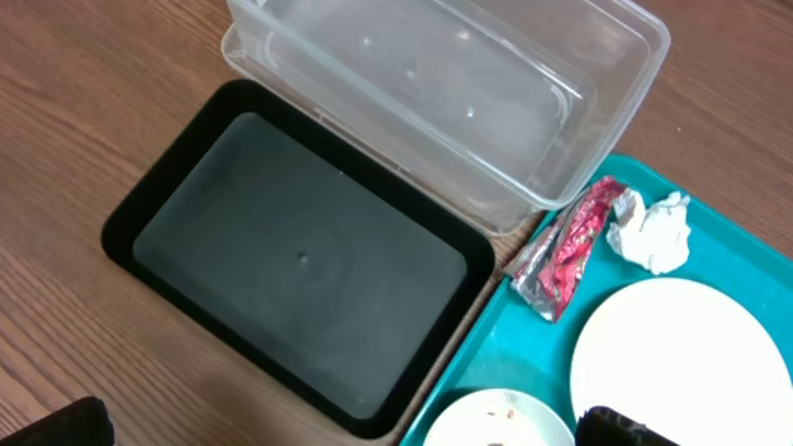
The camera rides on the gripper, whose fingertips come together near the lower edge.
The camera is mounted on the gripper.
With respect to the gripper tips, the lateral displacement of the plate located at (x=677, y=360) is 281 mm to the right.
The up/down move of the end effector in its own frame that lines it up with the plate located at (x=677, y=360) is 189 mm down.
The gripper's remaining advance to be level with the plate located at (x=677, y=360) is 258 mm.
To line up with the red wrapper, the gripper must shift right.
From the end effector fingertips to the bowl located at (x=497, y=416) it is 326 mm.
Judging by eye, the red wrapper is 399 mm from the camera.
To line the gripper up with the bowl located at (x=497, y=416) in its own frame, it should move 119 mm to the right and 211 mm down.
